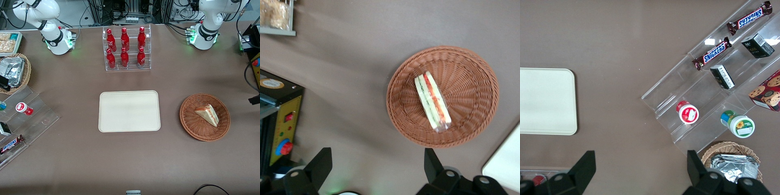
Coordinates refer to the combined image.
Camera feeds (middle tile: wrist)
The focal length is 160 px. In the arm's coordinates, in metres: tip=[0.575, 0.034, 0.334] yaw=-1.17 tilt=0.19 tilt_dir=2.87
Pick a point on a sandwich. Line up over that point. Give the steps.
Sandwich: pixel (432, 101)
Going straight down, the gripper lands at: (398, 85)
Error right in the image ≈ 0.089 m
Error up in the image ≈ -0.025 m
Image right, in the arm's axes = (cos(yaw), sin(yaw)) = (cos(-1.17), sin(-1.17)) = (0.390, -0.921)
Image up, in the arm's axes = (-sin(yaw), cos(yaw)) = (0.921, 0.390)
Move = error right × image right + error up × image up = 0.089 × (0.390, -0.921) + (-0.025) × (0.921, 0.390) = (0.012, -0.092) m
New position = tip + move = (0.575, 0.034) + (0.012, -0.092) = (0.587, -0.058) m
Length of the move = √(0.012² + (-0.092)²) = 0.093 m
Lined up before moving (within 0.02 m)? 0.093 ≥ 0.02, so no
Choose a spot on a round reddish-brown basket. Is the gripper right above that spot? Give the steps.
Round reddish-brown basket: pixel (475, 73)
Going straight down, the gripper lands at: (398, 85)
Error right in the image ≈ 0.204 m
Error up in the image ≈ 0.036 m
Image right, in the arm's axes = (cos(yaw), sin(yaw)) = (cos(-1.17), sin(-1.17)) = (0.390, -0.921)
Image up, in the arm's axes = (-sin(yaw), cos(yaw)) = (0.921, 0.390)
Move = error right × image right + error up × image up = 0.204 × (0.390, -0.921) + 0.036 × (0.921, 0.390) = (0.113, -0.174) m
New position = tip + move = (0.575, 0.034) + (0.113, -0.174) = (0.688, -0.140) m
Length of the move = √(0.113² + (-0.174)²) = 0.207 m
Lined up (within 0.02 m)? 0.207 ≥ 0.02, so no
